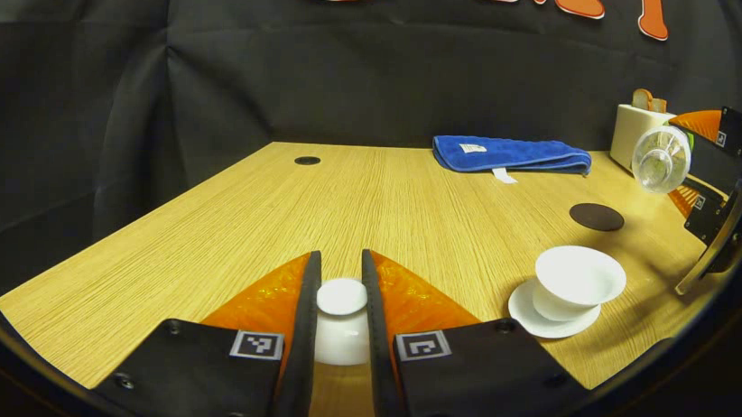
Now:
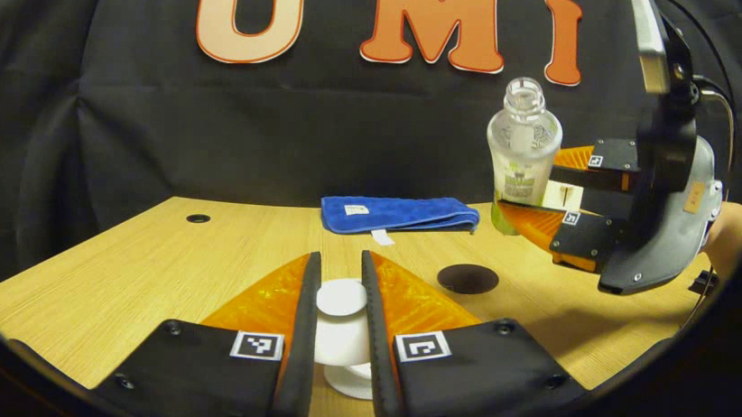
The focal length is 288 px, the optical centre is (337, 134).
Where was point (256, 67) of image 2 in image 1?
[365, 3]
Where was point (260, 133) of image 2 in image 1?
[373, 71]
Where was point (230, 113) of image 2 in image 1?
[340, 51]
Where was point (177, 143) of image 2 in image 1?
[281, 85]
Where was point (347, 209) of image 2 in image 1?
[463, 148]
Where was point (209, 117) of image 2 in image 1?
[317, 57]
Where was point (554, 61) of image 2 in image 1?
[645, 15]
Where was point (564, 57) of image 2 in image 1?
[653, 12]
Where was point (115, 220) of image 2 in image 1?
[212, 171]
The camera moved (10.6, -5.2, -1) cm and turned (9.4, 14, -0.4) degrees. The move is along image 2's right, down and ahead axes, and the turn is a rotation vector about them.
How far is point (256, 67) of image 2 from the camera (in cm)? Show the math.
Same point in image 1: (365, 3)
Lens distortion: too large to triangulate
Estimated depth ≈ 64.7 cm
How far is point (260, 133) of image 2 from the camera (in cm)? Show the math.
Same point in image 1: (373, 71)
Lens distortion: too large to triangulate
Estimated depth ≈ 67.7 cm
